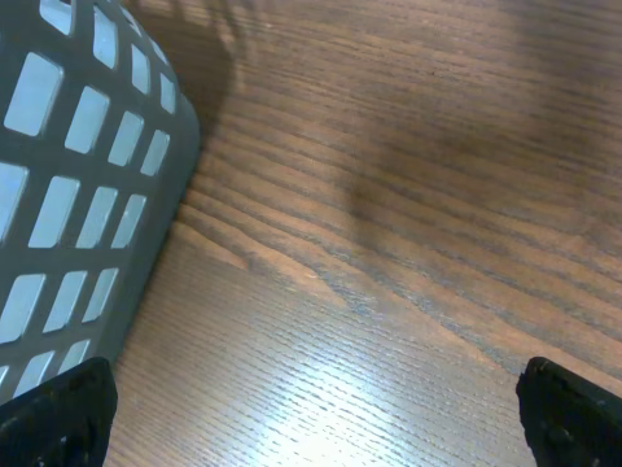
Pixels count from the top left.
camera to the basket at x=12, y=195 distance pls Close to 0.119 m.
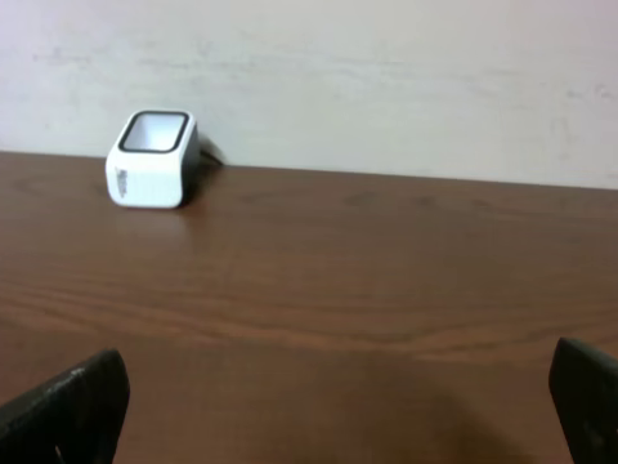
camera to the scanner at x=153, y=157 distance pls Close to 0.484 m.
